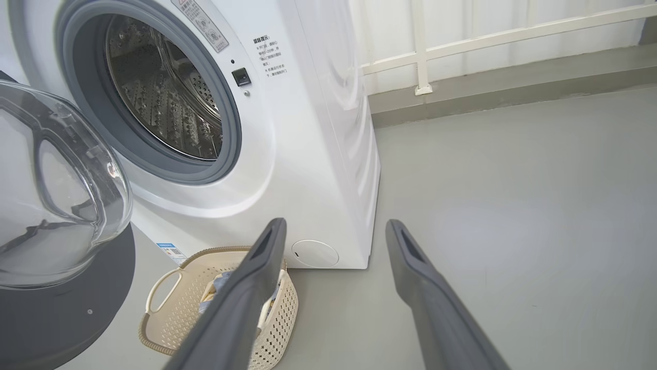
Input: Please give distance of the surface at <271, 42> from the basket @ <205, 255>. Use centimeters.
Output: 48.8
Input: Find the distance between the white railing @ <421, 51> and the camera. Use centimeters.
Output: 98.4
Input: Find which of the basket @ <205, 255> and the surface at <271, 42> lies farther from the camera.
Output: basket @ <205, 255>
Input: Tell me the distance between the camera and the raised ledge @ <513, 87>. Use centimeters.
Output: 91.4
Input: Between the surface at <441, 151> and the surface at <316, 202>, which is nearer the lens?
Output: surface at <316, 202>
